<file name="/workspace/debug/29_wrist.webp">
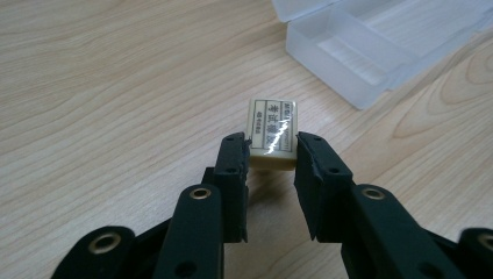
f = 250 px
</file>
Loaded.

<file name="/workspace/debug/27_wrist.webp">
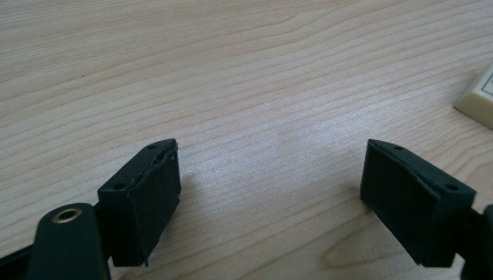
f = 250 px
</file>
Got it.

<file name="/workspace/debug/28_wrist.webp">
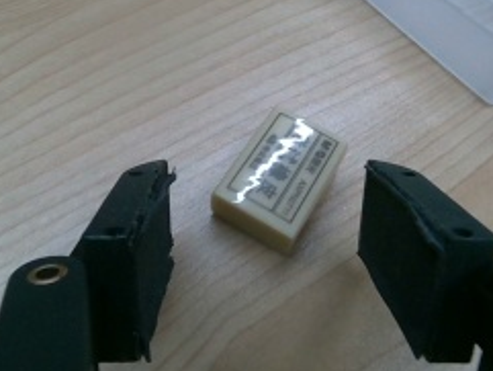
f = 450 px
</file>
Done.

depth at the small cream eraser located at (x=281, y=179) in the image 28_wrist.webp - 110 millimeters.
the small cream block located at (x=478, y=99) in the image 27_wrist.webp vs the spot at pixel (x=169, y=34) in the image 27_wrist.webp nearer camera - The small cream block located at (x=478, y=99) in the image 27_wrist.webp.
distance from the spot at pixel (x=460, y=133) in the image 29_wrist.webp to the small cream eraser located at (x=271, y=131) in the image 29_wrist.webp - 117 millimeters.
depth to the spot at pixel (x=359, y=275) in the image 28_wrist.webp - 114 millimeters.
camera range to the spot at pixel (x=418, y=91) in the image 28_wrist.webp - 144 millimeters.
